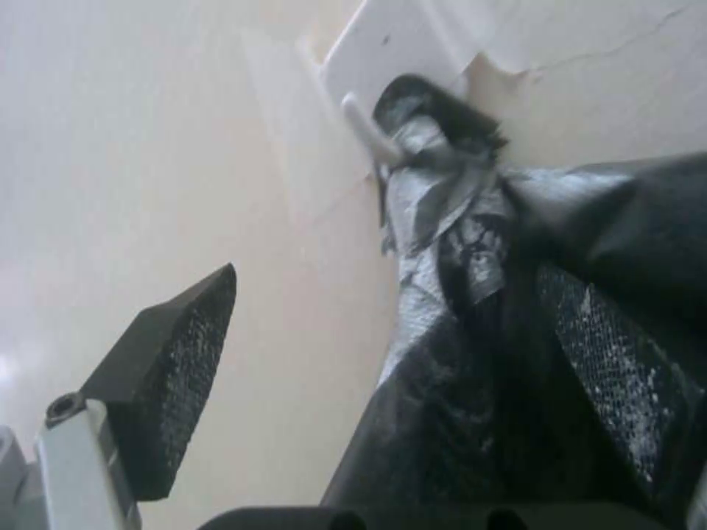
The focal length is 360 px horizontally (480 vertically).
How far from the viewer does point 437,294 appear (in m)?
0.124

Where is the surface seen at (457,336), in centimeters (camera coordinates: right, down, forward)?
(3.5, 1.9, 12.1)

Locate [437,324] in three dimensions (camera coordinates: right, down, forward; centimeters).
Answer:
(2.8, 1.5, 12.1)

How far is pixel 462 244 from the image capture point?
0.410 feet

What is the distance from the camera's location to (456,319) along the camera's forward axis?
121 millimetres

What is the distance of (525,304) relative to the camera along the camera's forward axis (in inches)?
4.75

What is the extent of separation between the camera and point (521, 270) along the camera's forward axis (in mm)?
121

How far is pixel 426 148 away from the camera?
135 mm

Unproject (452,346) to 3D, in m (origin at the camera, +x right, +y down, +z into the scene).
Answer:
(0.033, 0.021, 0.120)

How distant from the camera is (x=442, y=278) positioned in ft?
0.410

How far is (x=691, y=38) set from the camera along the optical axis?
0.357ft

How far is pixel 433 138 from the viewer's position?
0.445 ft
